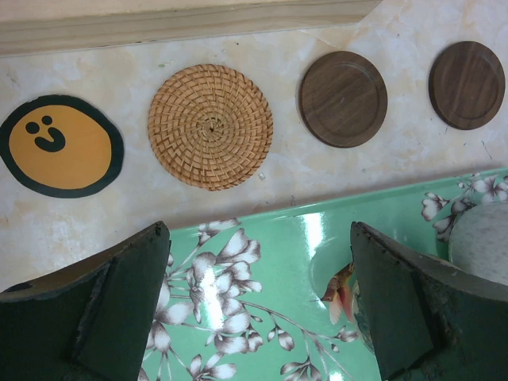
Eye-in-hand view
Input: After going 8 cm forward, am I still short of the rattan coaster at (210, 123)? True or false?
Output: True
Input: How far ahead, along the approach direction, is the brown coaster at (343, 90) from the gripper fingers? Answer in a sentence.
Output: Only counting the approach direction, the brown coaster at (343, 90) is forward of the fingertip plane by 17.8 cm.
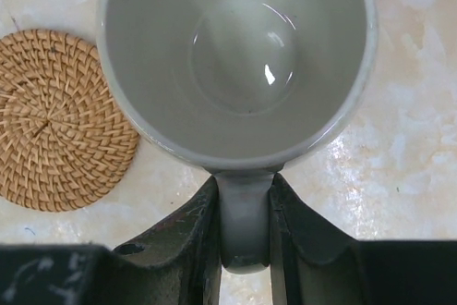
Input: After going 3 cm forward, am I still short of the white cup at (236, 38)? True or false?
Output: True
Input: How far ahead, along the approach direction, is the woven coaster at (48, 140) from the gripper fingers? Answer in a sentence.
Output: Only counting the approach direction, the woven coaster at (48, 140) is forward of the fingertip plane by 4.3 cm.
